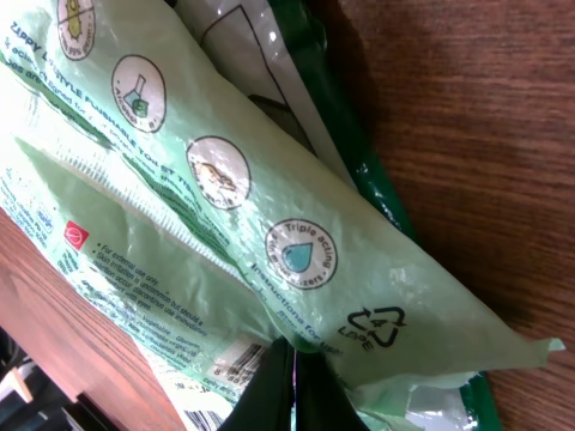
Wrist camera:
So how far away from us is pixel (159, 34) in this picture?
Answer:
Approx. 0.071 meters.
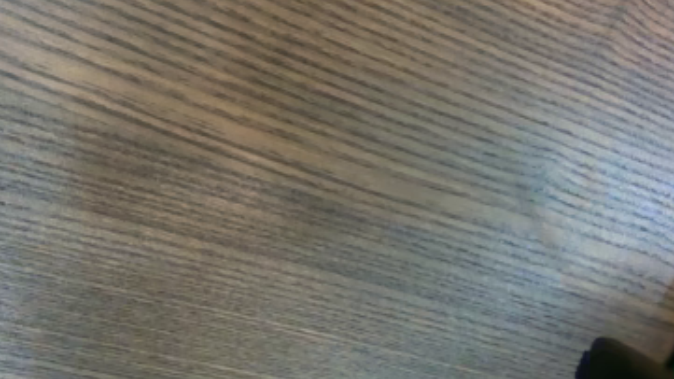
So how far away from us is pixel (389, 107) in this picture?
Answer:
Approx. 0.148 meters.
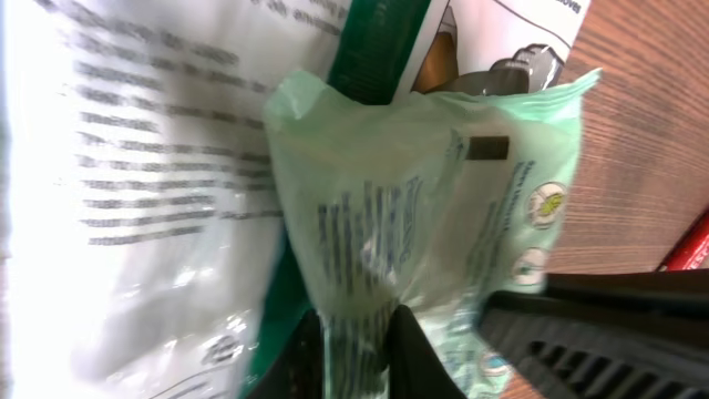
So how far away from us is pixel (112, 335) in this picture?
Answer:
Approx. 0.091 meters.
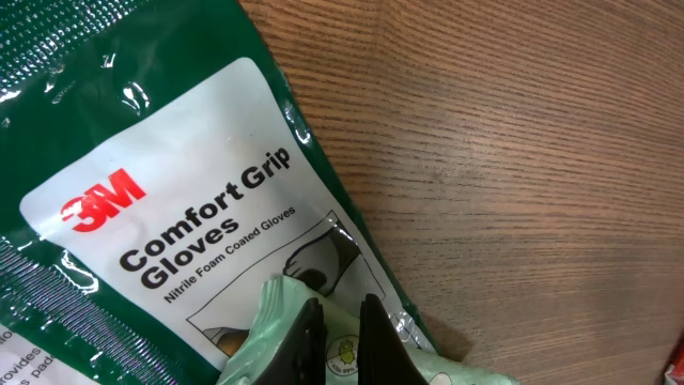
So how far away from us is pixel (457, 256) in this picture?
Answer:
Approx. 0.144 meters.
